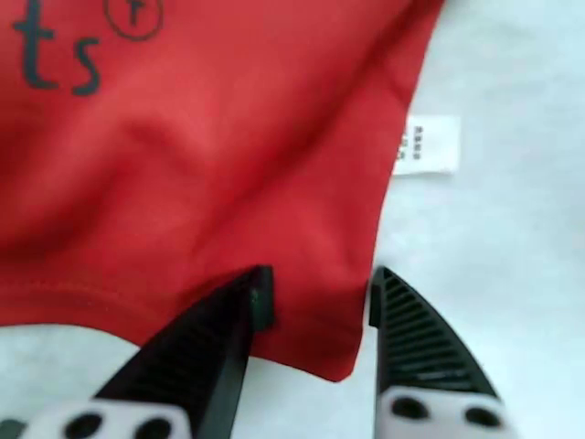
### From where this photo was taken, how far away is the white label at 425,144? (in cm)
I'd estimate 11.2 centimeters.

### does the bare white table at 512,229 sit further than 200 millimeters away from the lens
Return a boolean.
false

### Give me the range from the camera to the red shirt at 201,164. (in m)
0.115 meters, roughly.

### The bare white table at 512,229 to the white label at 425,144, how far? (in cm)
3.5 centimeters

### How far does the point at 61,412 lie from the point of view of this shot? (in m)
The point at 61,412 sits about 0.073 meters away.

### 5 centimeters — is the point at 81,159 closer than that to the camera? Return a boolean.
false

